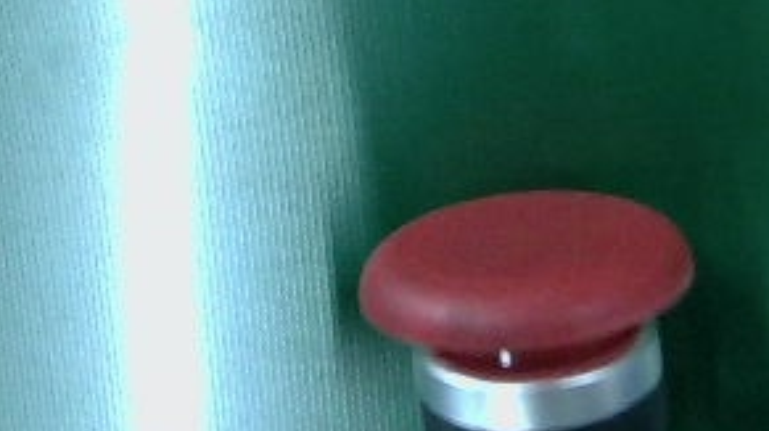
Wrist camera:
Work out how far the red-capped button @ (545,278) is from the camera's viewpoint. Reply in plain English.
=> Roughly 5.7 inches from the viewpoint.
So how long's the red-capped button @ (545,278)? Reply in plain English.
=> Probably 1.6 inches.
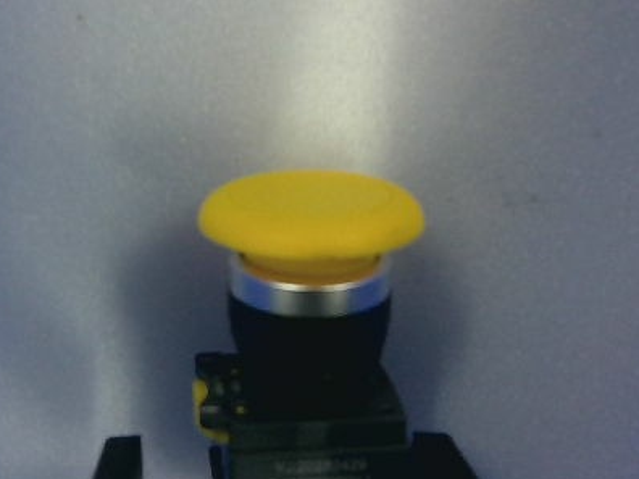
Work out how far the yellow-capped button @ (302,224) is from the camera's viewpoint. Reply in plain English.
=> Roughly 5.3 inches from the viewpoint.
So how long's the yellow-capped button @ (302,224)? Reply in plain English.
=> Probably 1.8 inches.
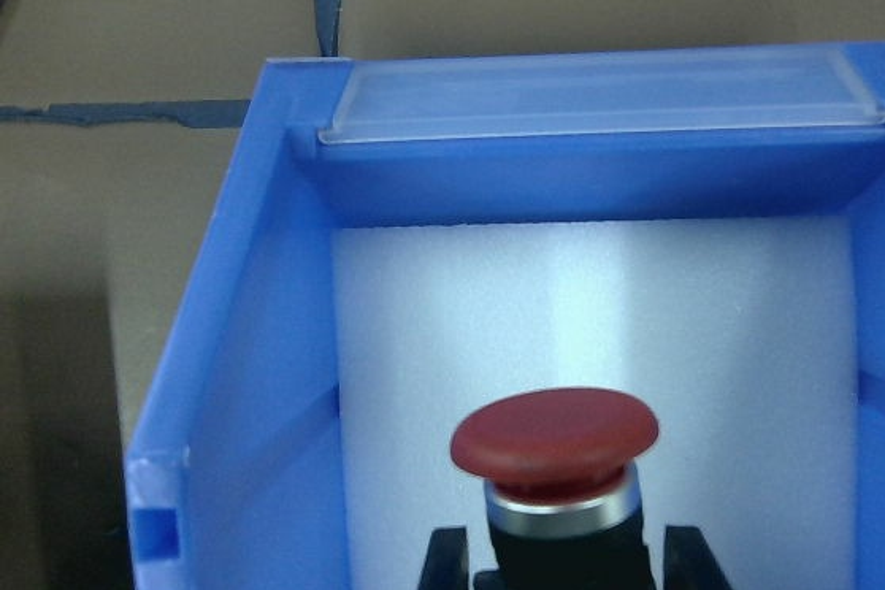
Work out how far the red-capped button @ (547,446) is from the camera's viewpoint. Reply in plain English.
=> Roughly 5.4 inches from the viewpoint.
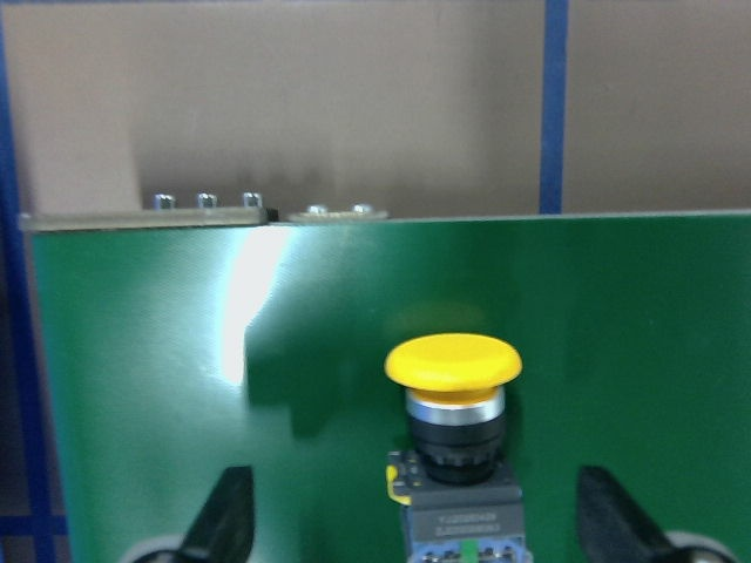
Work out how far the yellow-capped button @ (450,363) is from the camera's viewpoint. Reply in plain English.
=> Roughly 6.4 inches from the viewpoint.
